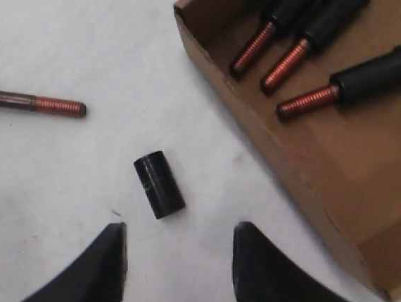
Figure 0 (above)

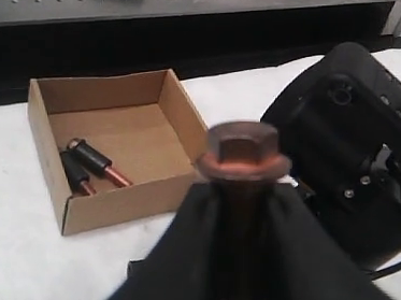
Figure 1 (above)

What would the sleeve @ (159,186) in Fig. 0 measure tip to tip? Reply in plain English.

The estimated length of the sleeve @ (159,186) in Fig. 0 is 0.035 m.

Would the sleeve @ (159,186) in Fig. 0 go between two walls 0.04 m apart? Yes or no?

yes

